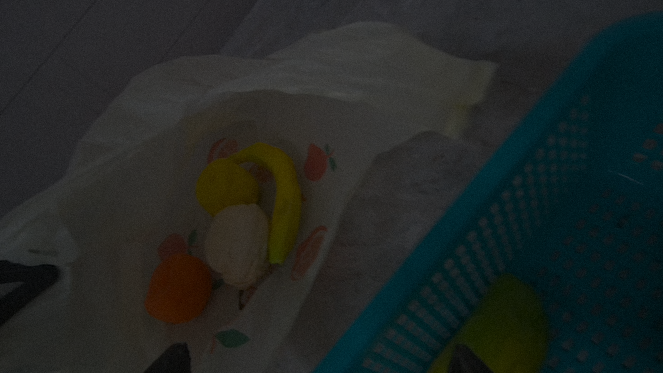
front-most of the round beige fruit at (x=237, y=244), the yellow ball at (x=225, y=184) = the round beige fruit
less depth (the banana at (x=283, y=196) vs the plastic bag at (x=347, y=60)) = the plastic bag
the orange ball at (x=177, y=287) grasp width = 6.5 centimetres
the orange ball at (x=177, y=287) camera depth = 32.8 centimetres
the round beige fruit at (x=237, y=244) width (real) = 6.5 centimetres
